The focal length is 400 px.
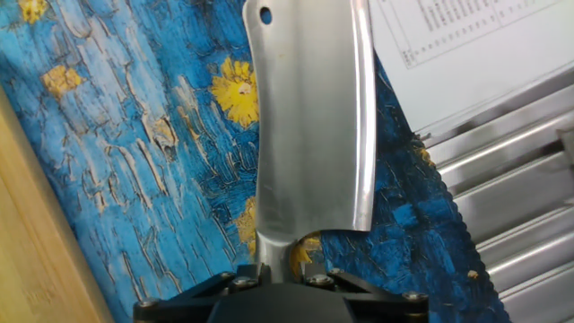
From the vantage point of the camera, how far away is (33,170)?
0.267 metres

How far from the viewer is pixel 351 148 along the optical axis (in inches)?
10.95

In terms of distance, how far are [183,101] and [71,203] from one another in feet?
0.340

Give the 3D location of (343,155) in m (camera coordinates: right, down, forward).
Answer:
(0.037, -0.001, 0.278)

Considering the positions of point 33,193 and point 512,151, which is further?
point 512,151

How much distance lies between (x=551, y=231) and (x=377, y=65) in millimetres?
172

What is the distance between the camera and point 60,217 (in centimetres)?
27.3

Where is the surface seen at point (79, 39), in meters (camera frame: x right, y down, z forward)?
(-0.143, -0.081, 0.277)

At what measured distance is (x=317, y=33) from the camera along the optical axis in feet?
0.909

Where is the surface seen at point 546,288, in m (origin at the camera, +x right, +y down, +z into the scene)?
(0.184, 0.093, 0.290)

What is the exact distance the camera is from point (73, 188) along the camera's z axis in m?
0.279

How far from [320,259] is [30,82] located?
233 mm

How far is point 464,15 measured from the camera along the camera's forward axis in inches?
11.14

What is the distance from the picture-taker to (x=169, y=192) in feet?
0.919

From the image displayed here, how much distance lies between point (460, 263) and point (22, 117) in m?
0.320

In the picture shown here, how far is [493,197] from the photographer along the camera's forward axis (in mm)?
288

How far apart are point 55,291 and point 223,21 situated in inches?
8.31

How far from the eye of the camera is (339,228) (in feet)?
0.911

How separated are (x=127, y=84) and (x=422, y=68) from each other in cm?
20.4

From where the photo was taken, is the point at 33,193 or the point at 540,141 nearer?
the point at 33,193
